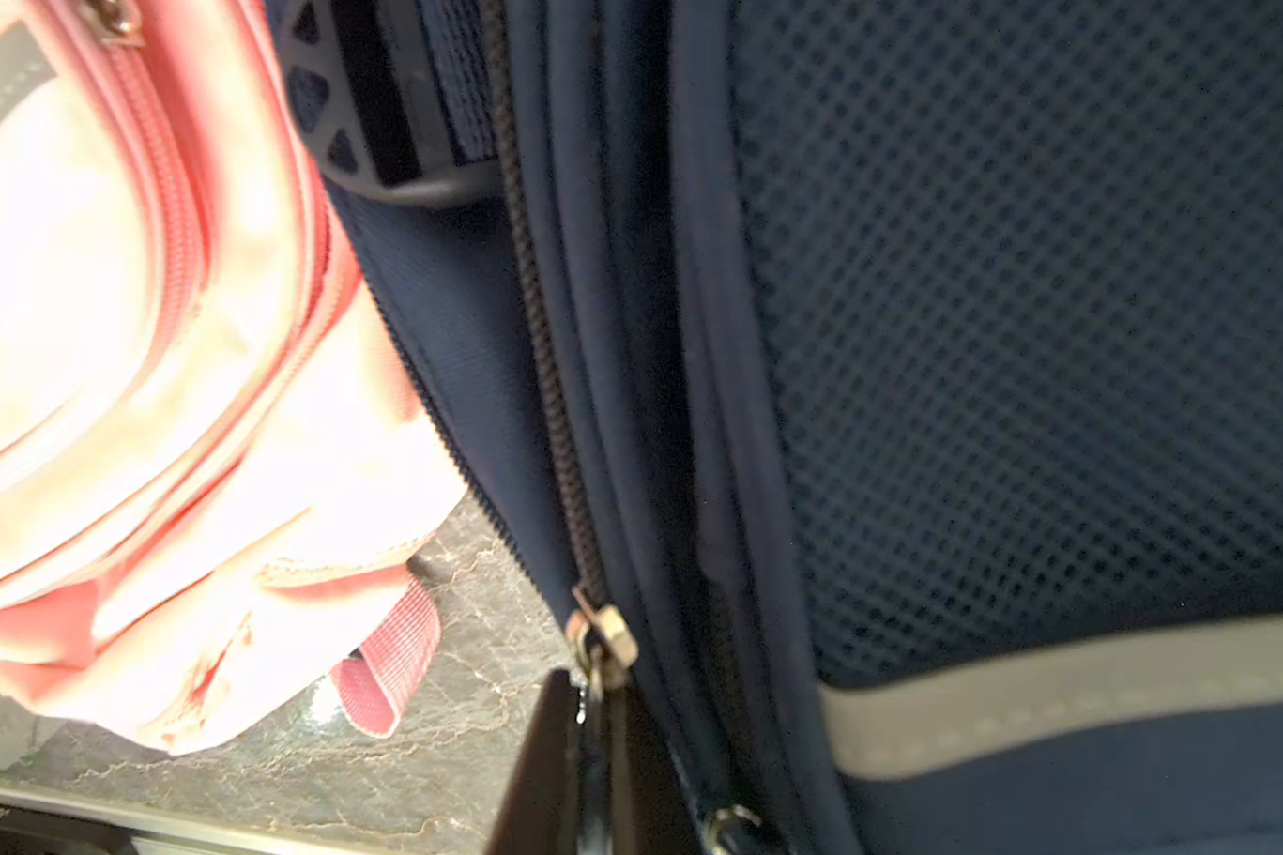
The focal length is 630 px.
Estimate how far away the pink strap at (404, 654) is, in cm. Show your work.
Real span ≈ 4.5 cm
Endpoints: (347, 717), (438, 617)
Span in pixels = sqrt((438 - 347)^2 + (717 - 617)^2) = 135 px
Depth = focal length * real span / span in pixels = 630 * 4.5 / 135 = 21.0 cm
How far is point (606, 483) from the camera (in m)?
0.085
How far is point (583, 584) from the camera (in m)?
0.092
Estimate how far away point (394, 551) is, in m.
0.175
